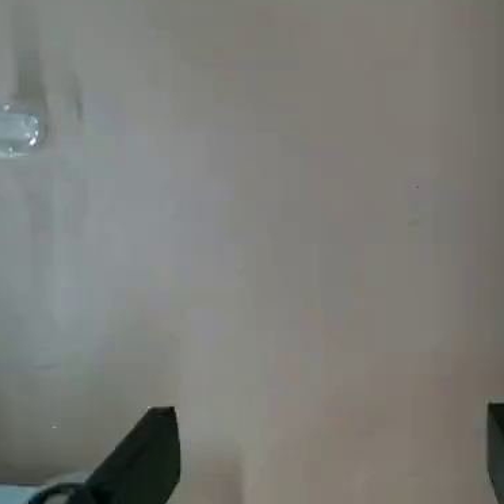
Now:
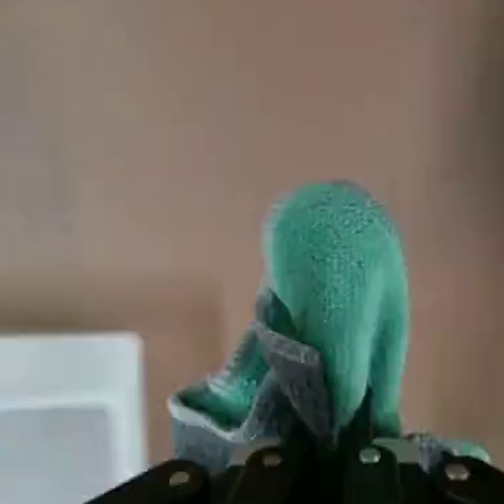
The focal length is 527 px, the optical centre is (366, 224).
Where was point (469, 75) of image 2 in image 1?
[473, 267]
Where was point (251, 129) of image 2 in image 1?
[271, 315]
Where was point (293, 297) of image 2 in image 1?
out of view
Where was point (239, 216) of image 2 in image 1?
[259, 391]
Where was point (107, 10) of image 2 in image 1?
[159, 221]
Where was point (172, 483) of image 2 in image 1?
on the gripper
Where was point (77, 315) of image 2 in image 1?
hidden
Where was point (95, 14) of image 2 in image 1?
[149, 224]
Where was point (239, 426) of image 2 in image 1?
out of view
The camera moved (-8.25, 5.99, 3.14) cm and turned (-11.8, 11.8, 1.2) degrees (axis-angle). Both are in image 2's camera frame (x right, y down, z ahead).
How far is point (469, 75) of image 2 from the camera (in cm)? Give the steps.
Match in image 1: (473, 267)
Lens distortion: small
With the camera's turn undone = (473, 267) rotated by (11.8, -11.8, -1.2) degrees = (363, 157)
Disparity in x = 363 - 469 = -106 px
Pixels from centre = 363 - 366 = -3 px
Depth = (focal length * move right - pixels from centre * move ahead) / disparity = (527 * (-8.25) - (-3) * 3.14) / (-106) = (-4347.75 - (-9.42)) / (-106) = -4338.33 / (-106) = 40.9 cm
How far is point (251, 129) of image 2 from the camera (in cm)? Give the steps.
Match in image 1: (271, 315)
Lens distortion: small
With the camera's turn undone = (271, 315) rotated by (11.8, -11.8, -1.2) degrees = (156, 211)
Disparity in x = 156 - 251 = -95 px
Pixels from centre = 156 - 366 = -210 px
Depth = (focal length * move right - pixels from centre * move ahead) / disparity = (527 * (-8.25) - (-210) * 3.14) / (-95) = (-4347.75 - (-659.4)) / (-95) = -3688.35 / (-95) = 38.8 cm
